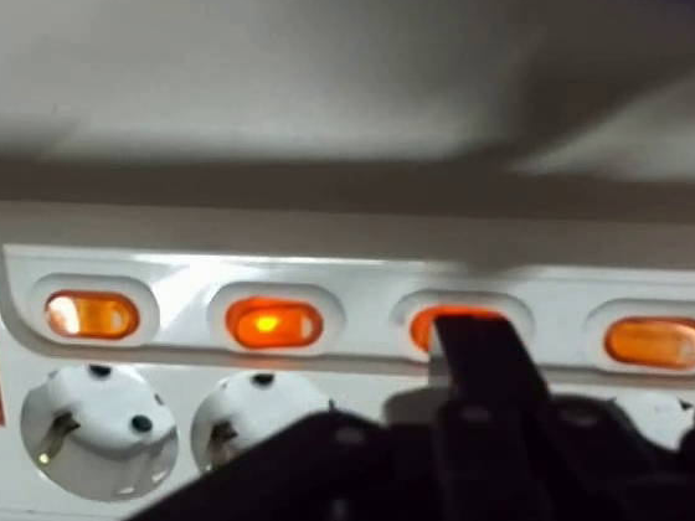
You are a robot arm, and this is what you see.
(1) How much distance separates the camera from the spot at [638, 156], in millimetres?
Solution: Approximately 223 millimetres
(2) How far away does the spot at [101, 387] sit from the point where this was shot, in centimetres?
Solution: Approximately 22.4 centimetres
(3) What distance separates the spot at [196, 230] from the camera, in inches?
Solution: Approximately 8.3 inches
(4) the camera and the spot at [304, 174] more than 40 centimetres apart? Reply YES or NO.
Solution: NO
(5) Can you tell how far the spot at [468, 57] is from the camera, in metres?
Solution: Approximately 0.217 metres
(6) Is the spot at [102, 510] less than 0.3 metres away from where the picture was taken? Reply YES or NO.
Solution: YES
